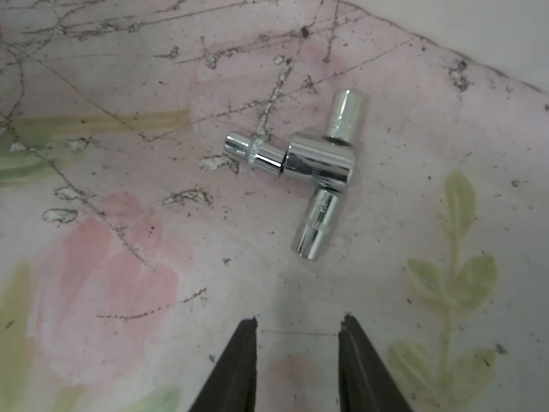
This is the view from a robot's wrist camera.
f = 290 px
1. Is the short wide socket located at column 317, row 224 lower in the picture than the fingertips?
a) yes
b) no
b) no
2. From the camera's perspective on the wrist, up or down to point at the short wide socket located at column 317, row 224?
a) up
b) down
a) up
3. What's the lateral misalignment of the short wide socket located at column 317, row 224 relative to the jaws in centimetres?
0.9 cm to the right
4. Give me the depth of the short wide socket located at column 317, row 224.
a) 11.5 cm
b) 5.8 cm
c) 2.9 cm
a) 11.5 cm
